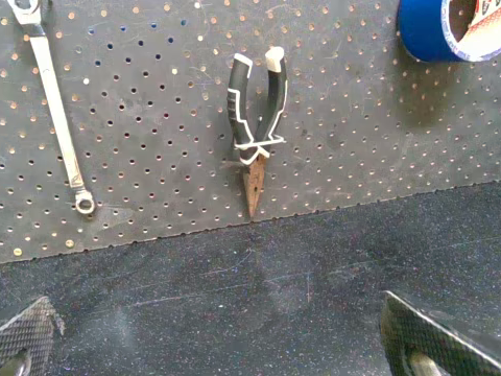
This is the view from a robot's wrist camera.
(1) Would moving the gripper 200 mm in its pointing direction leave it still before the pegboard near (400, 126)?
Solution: yep
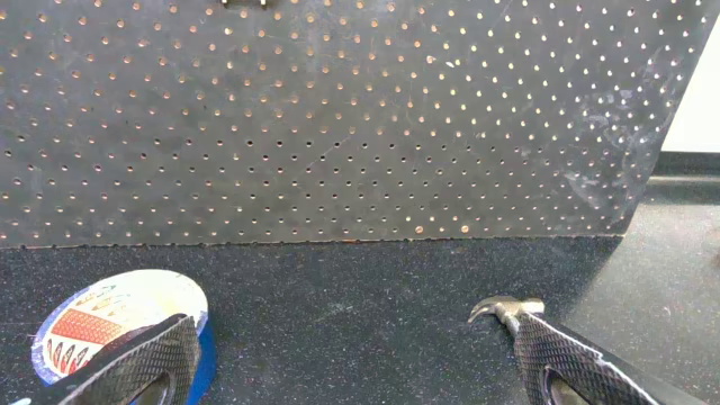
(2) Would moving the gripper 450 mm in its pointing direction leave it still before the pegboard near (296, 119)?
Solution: nope
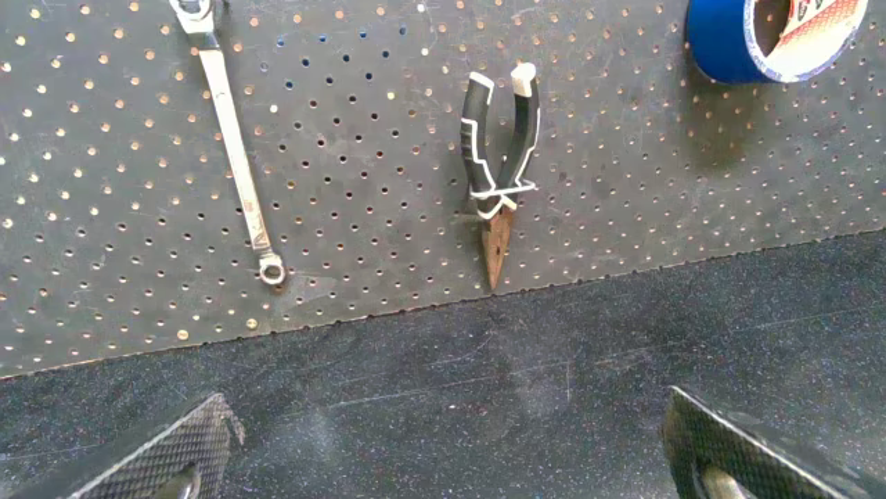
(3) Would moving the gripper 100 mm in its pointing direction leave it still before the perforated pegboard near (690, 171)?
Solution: yep
